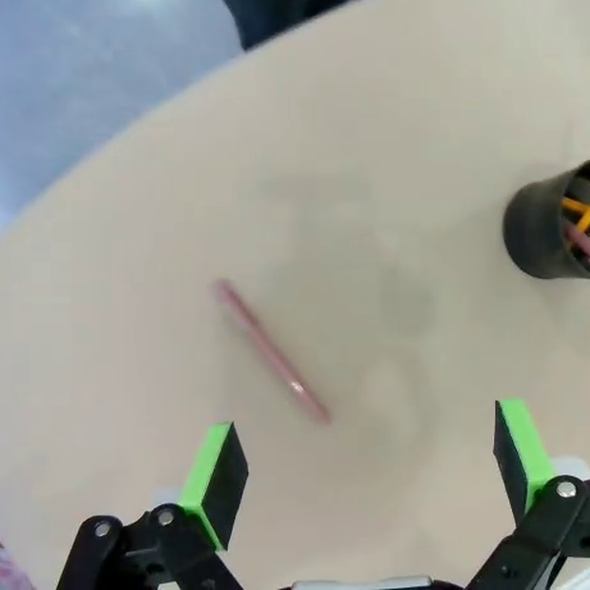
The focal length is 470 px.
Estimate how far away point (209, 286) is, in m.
0.352
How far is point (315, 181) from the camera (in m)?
0.355
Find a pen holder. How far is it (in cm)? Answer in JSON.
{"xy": [539, 247], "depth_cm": 31.6}
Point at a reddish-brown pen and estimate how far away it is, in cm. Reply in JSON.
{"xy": [277, 360], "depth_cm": 35.6}
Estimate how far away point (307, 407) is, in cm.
36.2
